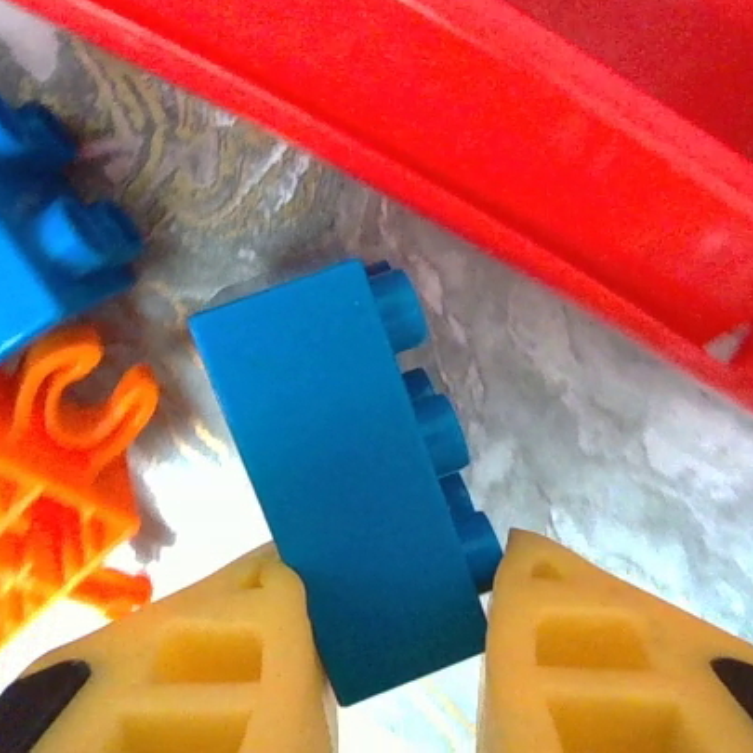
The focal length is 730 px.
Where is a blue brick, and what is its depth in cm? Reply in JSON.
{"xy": [354, 450], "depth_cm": 7.8}
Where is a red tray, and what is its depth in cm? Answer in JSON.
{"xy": [683, 84], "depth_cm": 11.2}
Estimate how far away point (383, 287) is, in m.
0.08
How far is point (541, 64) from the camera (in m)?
0.07
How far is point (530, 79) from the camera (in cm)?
6.7
